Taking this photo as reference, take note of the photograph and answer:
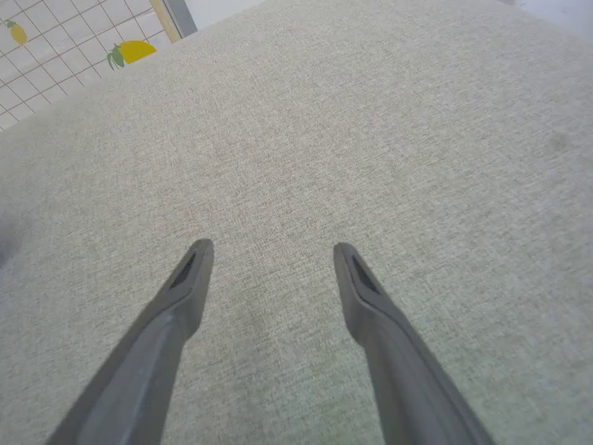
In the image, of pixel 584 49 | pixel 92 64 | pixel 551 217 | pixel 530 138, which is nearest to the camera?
pixel 551 217

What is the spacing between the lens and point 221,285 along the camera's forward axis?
12.9 centimetres

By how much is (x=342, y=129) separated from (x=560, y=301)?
11.7 cm

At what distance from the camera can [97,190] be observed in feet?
0.575

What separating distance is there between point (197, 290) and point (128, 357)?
0.027 metres

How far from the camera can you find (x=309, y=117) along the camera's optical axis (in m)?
0.180

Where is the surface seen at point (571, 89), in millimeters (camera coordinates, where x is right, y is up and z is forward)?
(139, 67, 164)

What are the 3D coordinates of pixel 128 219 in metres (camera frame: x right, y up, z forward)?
(-0.091, 0.002, 0.158)

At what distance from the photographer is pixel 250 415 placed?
0.339ft

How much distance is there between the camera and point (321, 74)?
203 millimetres

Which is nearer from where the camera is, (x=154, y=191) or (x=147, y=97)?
(x=154, y=191)

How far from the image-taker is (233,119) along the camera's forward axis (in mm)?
190

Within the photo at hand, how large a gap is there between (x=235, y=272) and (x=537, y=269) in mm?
113

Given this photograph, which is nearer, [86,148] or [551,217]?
[551,217]

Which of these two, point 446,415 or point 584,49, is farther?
point 584,49

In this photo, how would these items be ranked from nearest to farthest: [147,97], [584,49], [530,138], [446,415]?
[446,415] < [530,138] < [584,49] < [147,97]

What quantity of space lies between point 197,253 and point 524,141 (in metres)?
0.153

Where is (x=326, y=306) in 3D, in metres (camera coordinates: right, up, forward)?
(0.011, -0.032, 0.119)

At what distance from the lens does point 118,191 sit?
17.1 centimetres

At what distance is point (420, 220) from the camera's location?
0.134m

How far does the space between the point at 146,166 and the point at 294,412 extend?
0.507 feet

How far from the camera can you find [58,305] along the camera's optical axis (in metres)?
0.136

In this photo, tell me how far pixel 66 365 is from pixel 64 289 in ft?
0.127
